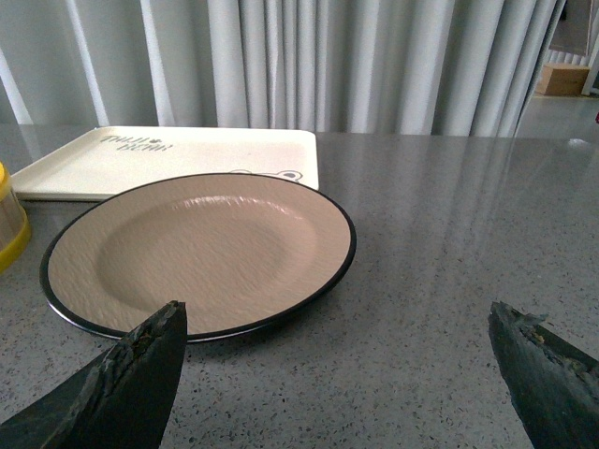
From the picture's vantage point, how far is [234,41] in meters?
0.611

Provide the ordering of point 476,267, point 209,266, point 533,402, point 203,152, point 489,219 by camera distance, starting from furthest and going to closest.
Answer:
1. point 203,152
2. point 489,219
3. point 476,267
4. point 209,266
5. point 533,402

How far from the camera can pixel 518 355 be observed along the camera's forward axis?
0.087 m

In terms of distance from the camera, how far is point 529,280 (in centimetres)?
32.0

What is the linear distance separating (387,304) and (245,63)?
51.3 centimetres

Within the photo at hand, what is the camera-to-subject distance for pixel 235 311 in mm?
221

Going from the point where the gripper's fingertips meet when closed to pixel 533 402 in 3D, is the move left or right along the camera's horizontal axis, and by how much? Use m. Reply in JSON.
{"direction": "right", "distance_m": 0.044}

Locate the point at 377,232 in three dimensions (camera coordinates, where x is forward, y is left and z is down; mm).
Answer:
(384, -80, 3)

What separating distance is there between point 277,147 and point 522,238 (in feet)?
1.231

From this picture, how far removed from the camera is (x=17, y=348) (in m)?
0.246

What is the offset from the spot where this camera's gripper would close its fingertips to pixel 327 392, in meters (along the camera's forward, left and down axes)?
(0.119, -0.008, 0.074)

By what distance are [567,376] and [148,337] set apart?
87mm

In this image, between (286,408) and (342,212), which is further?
(342,212)

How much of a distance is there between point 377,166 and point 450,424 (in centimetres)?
40.8

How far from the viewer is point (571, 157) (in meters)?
0.601

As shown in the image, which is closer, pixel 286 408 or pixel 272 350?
pixel 286 408

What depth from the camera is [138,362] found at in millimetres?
75

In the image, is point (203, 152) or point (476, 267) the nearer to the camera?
point (476, 267)

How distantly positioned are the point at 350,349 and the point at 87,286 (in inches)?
6.86

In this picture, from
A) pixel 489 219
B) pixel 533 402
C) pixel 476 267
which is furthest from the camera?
pixel 489 219

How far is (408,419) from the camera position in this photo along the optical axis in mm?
206

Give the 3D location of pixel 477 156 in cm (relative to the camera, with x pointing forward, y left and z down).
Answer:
(60.2, -28.9, -11.8)

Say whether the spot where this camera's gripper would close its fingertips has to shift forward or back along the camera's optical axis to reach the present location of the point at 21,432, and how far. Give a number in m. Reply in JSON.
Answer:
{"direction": "back", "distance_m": 0.042}

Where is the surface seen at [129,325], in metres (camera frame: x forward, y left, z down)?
(0.203, 0.093, 0.053)

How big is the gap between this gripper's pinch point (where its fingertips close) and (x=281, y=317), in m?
0.114

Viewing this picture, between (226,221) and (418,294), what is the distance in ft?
0.587

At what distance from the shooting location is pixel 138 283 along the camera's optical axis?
10.68 inches
